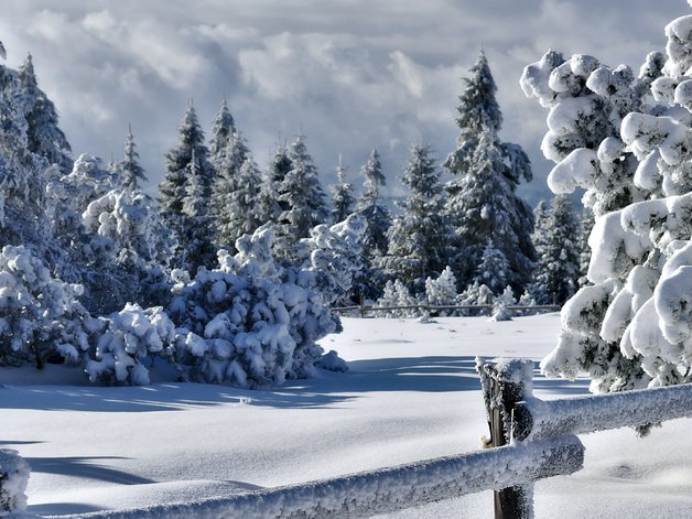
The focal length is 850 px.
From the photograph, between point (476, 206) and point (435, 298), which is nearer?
point (435, 298)

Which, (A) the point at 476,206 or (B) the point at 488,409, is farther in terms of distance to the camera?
(A) the point at 476,206

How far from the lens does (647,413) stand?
10.5 ft

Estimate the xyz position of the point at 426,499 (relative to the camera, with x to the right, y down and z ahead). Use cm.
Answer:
(24, 70, 247)

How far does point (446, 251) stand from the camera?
4496 centimetres

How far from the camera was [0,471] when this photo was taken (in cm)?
183

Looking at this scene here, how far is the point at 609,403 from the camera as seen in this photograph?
9.90 feet

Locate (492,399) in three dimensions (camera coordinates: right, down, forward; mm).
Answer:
(484, 464, 2782)

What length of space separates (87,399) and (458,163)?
36.5 m

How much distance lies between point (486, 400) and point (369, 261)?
47.1 metres

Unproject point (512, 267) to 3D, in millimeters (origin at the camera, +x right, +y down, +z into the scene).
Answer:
(8884, 406, 44746)

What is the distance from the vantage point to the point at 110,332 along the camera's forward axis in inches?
496

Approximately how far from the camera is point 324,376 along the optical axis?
14061mm

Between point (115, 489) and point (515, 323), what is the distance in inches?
785

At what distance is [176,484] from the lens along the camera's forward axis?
223 inches

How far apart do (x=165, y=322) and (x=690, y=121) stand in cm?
834

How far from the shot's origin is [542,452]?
2731mm

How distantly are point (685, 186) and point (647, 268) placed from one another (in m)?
0.68

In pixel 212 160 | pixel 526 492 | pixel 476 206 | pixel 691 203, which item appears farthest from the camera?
pixel 212 160

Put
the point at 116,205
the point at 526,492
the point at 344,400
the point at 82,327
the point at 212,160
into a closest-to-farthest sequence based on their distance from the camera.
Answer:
1. the point at 526,492
2. the point at 344,400
3. the point at 82,327
4. the point at 116,205
5. the point at 212,160

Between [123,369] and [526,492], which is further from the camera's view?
[123,369]

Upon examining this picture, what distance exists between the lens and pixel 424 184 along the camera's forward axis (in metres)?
46.9

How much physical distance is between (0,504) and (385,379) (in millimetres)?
11534
